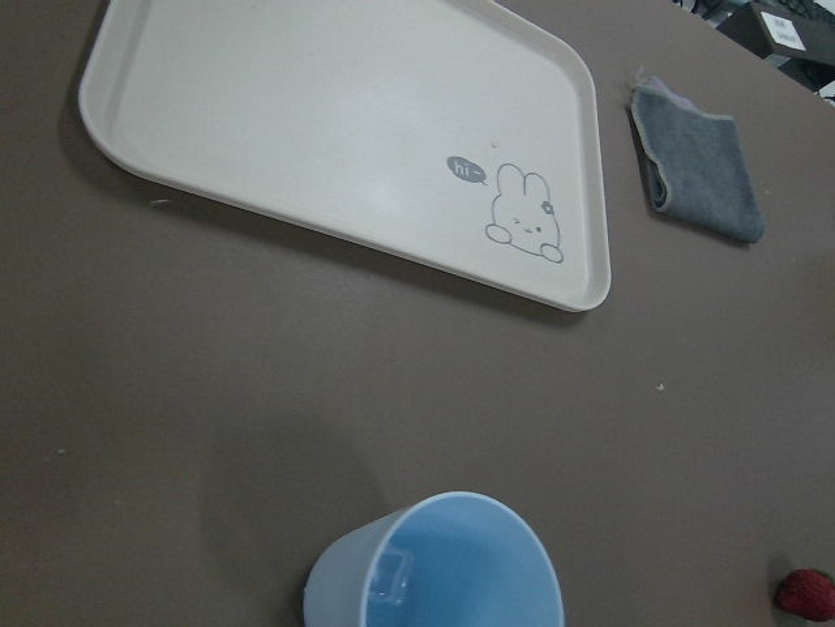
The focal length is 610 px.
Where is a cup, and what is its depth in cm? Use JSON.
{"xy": [453, 561], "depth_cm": 24.6}
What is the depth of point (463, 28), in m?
0.416
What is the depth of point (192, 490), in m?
0.243
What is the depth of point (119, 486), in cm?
23.1
